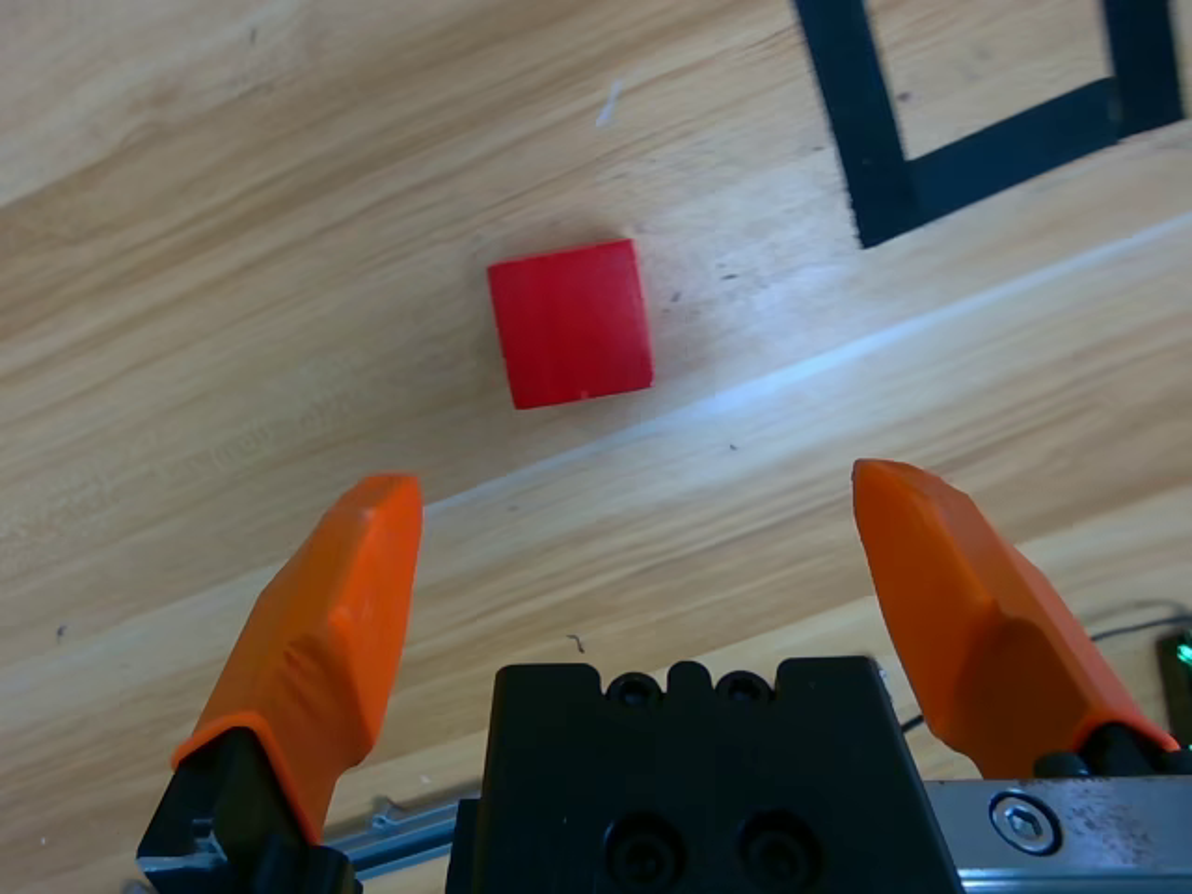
> the red cube, width
Tell me briefly.
The real-world width of the red cube is close to 3.9 centimetres.
